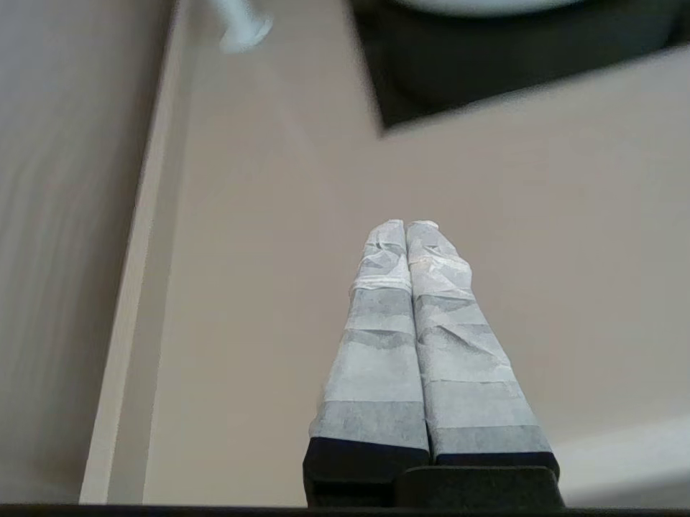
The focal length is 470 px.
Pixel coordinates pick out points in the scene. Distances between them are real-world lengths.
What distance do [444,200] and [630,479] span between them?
19.5 cm

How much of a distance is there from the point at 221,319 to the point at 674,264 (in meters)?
0.282

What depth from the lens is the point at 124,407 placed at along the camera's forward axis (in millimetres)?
283

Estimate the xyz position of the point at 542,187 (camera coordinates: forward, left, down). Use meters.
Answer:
(0.308, -0.133, -0.048)

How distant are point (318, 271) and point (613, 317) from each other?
18.2cm

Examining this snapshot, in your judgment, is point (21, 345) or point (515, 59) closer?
point (21, 345)

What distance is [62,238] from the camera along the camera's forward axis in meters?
0.347

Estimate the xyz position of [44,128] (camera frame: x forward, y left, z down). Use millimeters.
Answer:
(353, 220, -95)

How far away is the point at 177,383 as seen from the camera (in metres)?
0.305

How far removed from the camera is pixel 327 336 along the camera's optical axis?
29.3cm

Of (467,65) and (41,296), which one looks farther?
(467,65)

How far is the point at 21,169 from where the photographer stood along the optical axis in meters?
0.325

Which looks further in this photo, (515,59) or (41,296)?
(515,59)

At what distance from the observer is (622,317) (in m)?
0.248

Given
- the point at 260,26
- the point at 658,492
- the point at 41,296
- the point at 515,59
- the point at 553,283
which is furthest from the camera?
the point at 260,26

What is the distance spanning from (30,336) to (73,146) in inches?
6.16

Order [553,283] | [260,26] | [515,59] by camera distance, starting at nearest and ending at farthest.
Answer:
1. [553,283]
2. [515,59]
3. [260,26]

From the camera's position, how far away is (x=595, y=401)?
23.0 cm

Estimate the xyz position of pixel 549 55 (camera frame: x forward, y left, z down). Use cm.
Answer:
(37.1, -16.6, -16.4)

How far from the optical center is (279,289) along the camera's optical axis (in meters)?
0.323

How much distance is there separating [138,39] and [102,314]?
30.4 cm

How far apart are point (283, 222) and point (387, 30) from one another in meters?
0.233

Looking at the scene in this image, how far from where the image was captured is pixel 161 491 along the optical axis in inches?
10.61
